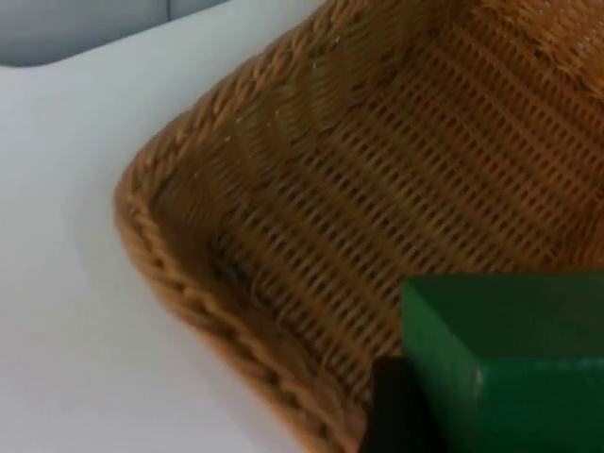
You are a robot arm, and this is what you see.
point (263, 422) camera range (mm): 262
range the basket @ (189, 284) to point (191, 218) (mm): 49
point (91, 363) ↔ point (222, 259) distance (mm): 73
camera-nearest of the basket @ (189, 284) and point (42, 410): basket @ (189, 284)
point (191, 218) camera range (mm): 250
